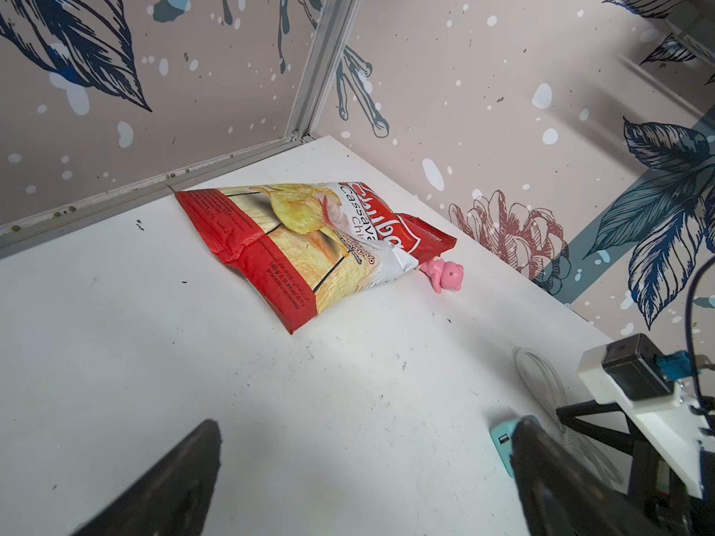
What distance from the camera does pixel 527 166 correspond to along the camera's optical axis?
1.721ft

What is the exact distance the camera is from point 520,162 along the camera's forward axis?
52.5cm

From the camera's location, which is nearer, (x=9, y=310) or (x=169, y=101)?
(x=9, y=310)

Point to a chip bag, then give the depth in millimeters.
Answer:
(308, 241), 266 millimeters

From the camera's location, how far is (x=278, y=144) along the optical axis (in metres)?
0.571

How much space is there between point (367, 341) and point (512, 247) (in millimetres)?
434

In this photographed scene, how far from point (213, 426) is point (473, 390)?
291mm

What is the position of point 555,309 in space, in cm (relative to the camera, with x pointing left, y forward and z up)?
(-36.1, 54.4, -7.1)

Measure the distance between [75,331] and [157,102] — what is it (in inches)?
9.67

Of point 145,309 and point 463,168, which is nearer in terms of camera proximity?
point 145,309

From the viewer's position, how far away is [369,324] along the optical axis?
1.030 feet

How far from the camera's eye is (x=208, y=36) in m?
0.336

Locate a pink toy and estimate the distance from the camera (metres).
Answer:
(446, 276), 0.403 metres

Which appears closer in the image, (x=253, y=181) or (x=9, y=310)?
(x=9, y=310)

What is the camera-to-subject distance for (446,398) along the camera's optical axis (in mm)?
298

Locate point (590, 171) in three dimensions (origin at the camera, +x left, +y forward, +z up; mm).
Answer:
(-395, 497, 153)

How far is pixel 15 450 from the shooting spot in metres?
0.155

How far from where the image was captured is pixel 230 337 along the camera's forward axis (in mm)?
240

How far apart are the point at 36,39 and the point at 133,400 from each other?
0.248 meters
